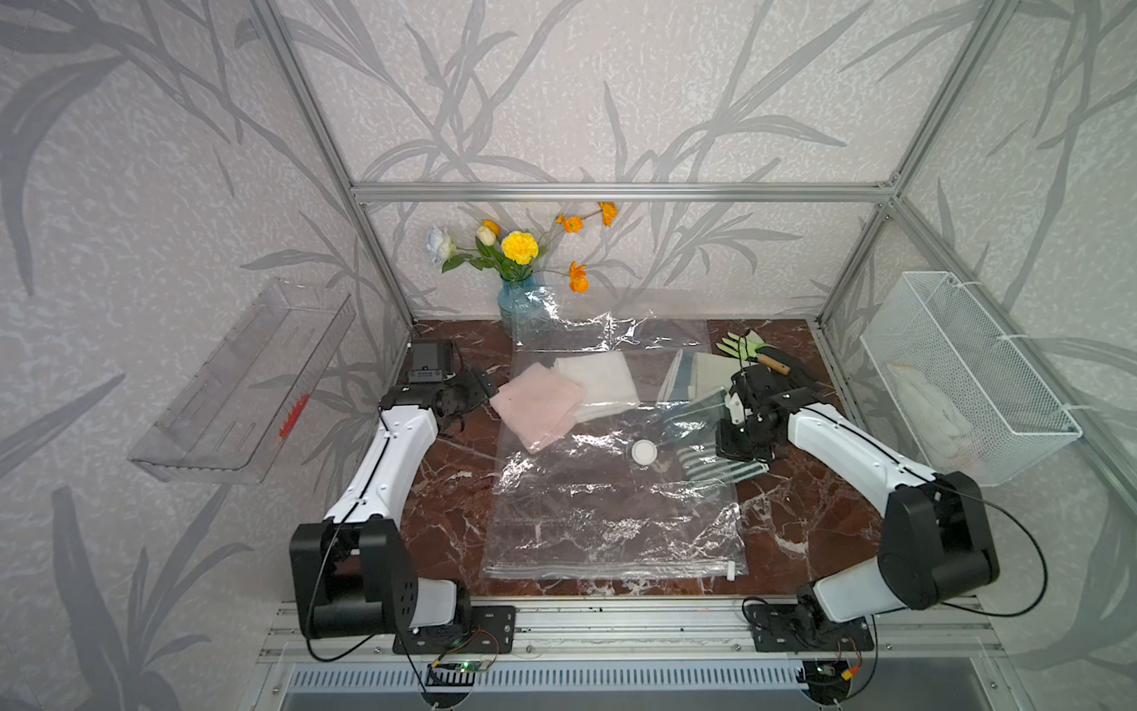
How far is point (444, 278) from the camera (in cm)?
116.9
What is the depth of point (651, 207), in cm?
101.7
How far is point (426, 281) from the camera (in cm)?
117.1
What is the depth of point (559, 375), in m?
1.075
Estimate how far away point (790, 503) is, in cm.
90.0
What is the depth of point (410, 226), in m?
1.045
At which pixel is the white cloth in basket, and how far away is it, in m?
(948, 438), 0.751 m
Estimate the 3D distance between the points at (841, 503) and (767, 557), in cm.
20.5
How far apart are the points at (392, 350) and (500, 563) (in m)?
0.672
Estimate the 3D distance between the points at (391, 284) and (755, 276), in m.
0.966
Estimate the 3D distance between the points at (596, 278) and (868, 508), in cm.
81.1
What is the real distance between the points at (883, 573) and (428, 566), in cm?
73.9
